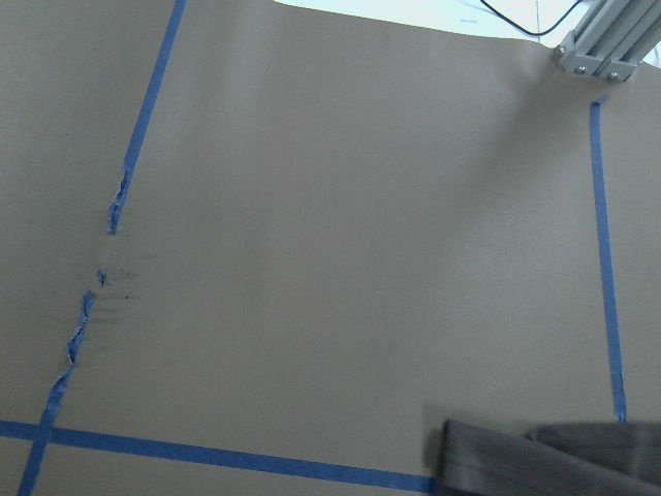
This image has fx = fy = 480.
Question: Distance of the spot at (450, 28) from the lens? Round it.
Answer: ~61 cm

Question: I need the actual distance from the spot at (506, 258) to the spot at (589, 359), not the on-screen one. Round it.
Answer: ~10 cm

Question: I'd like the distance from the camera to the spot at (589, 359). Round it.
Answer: ~37 cm

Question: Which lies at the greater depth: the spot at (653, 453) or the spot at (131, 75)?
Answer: the spot at (131, 75)

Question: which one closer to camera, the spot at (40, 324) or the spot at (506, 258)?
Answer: the spot at (40, 324)

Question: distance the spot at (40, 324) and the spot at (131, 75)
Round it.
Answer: ~22 cm

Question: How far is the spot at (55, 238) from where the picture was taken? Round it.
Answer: ~36 cm

